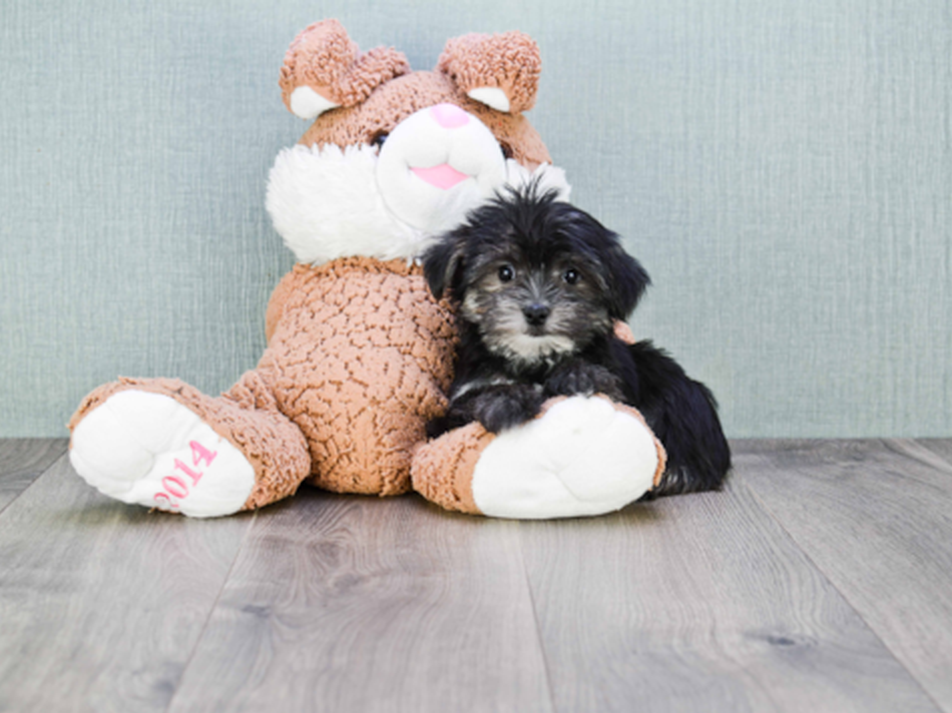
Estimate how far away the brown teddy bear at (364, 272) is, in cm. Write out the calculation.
Opposite edges: (69, 446), (662, 446)
Actual size ~ 32.9 cm
Size in pixels = 662 - 69 = 593 px
Focal length ~ 1200 px
Distance = focal length * actual size / size in pixels = 1200 * 32.9 / 593 = 66.6 cm
